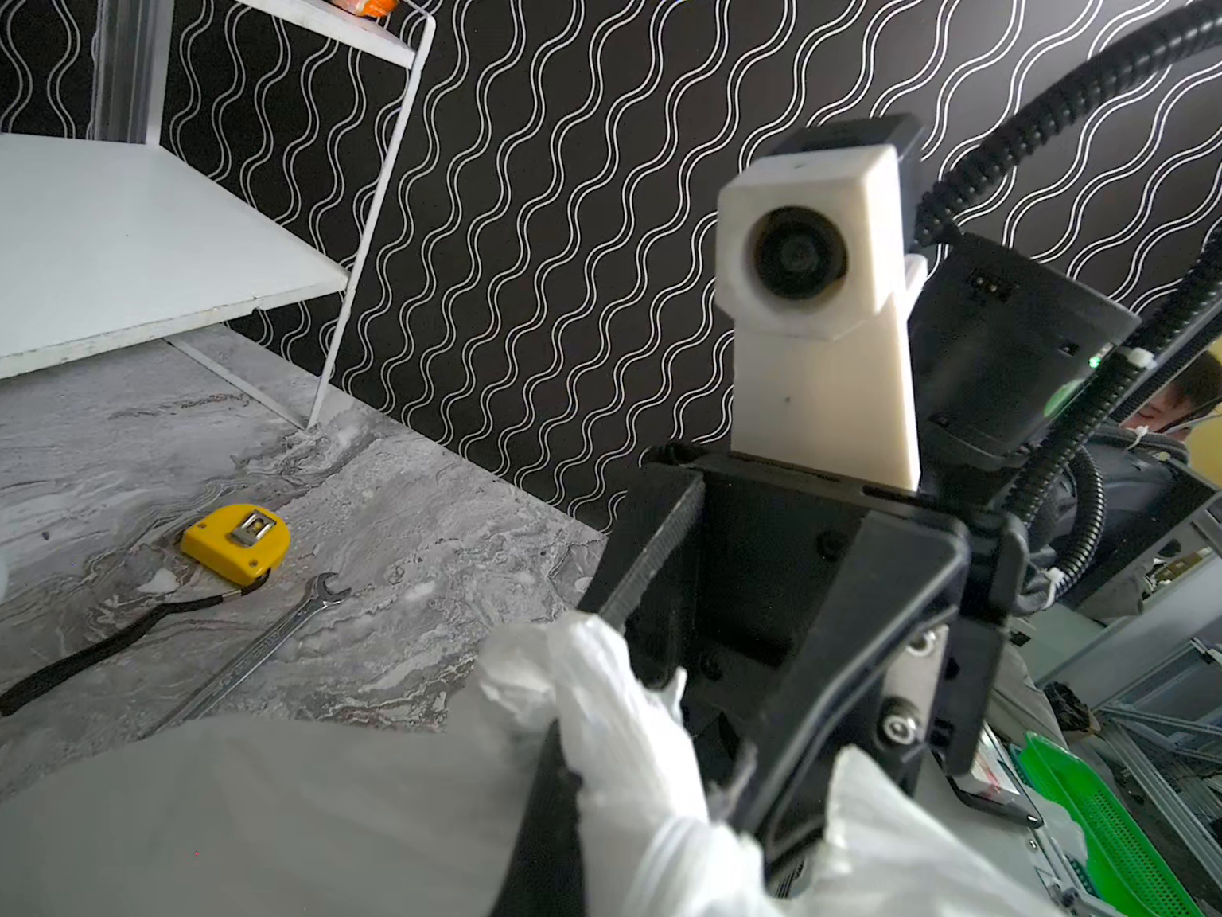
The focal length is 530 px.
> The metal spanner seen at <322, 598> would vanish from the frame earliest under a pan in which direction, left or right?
right
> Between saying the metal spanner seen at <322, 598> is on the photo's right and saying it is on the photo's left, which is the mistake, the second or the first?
the first
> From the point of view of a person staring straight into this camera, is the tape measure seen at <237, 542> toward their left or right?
right
